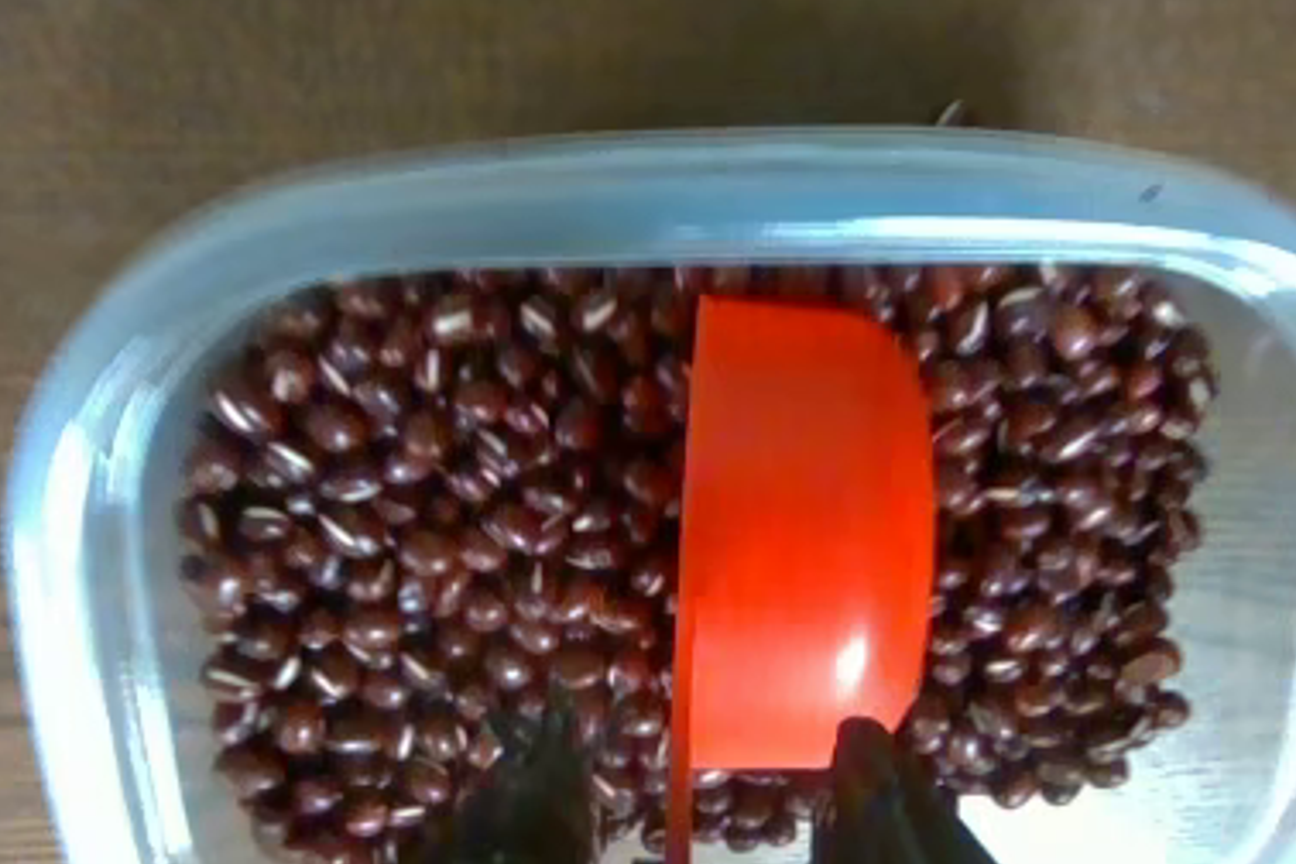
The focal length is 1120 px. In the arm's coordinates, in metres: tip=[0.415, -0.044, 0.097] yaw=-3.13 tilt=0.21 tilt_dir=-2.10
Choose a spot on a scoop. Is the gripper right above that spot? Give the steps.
Scoop: at (807, 471)
Where the gripper would land: (693, 644)
Offset right in the picture ~ 0.012 m
Offset up in the picture ~ 0.017 m
Picture right, in the arm's axes = (cos(yaw), sin(yaw)) = (cos(-3.13), sin(-3.13)) = (-1.000, -0.012)
Picture up, in the arm's axes = (-sin(yaw), cos(yaw)) = (0.012, -1.000)
Move = offset right * picture right + offset up * picture up = 0.012 * (-1.000, -0.012) + 0.017 * (0.012, -1.000) = (-0.012, -0.017) m
Goal = tip + move = (0.415, -0.044) + (-0.012, -0.017) = (0.403, -0.061) m
Distance to move = sqrt((-0.012)**2 + (-0.017)**2) = 0.021 m
Lined up (within 0.02 m)? 0.021 >= 0.02, so no
